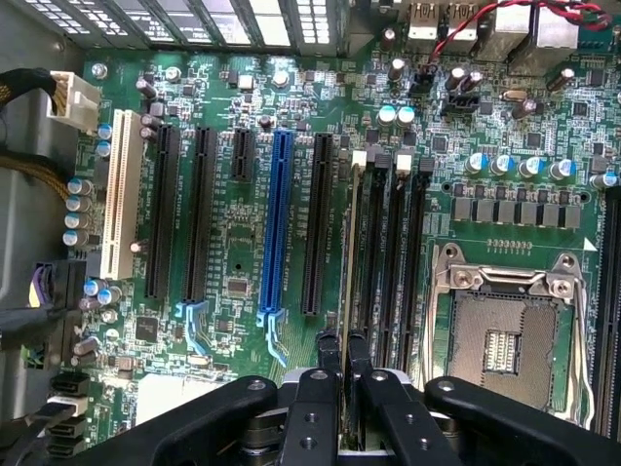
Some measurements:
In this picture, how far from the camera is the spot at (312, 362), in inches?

Depth: 7.8 in.

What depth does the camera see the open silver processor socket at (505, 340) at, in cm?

18.7 cm or so.

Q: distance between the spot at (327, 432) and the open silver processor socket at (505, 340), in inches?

I'd say 5.6 in.

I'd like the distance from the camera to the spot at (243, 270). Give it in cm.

The depth is 20.1 cm.

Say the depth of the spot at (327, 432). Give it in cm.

Roughly 8.1 cm from the viewpoint.

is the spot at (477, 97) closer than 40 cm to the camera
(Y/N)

Y

